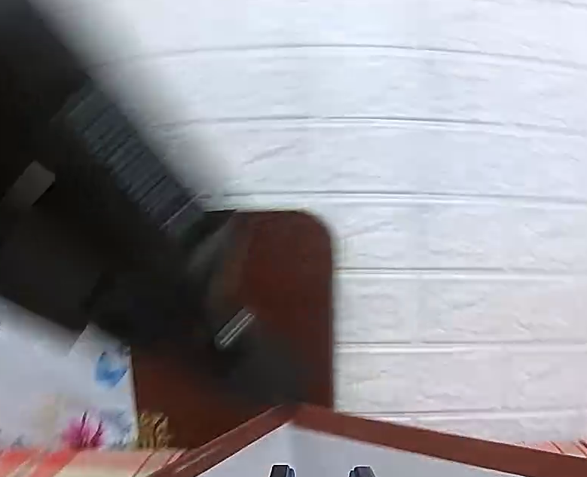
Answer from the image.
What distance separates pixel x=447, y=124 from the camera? 56.7 centimeters
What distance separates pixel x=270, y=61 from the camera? 56.3 centimeters
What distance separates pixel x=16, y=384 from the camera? 51.9 centimeters
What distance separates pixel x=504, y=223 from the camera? 57.0 centimeters
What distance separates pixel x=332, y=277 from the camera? 54.6 centimeters
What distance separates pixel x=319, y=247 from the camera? 54.6 centimeters
